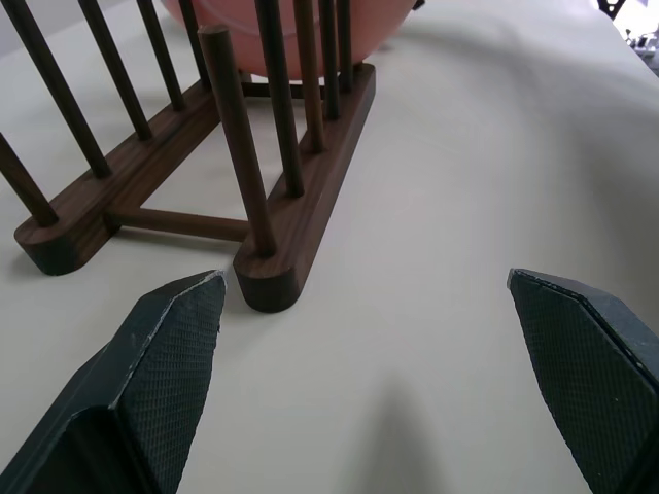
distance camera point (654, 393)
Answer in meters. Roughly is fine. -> It's about 0.06 m away.
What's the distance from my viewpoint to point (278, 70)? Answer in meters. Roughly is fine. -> Maybe 0.15 m.
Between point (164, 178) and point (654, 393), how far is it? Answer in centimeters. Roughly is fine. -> The distance is about 23 cm.
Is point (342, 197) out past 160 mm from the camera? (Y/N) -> Y
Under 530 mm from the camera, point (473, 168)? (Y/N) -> Y
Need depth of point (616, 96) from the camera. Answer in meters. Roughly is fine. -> Depth: 0.29 m.
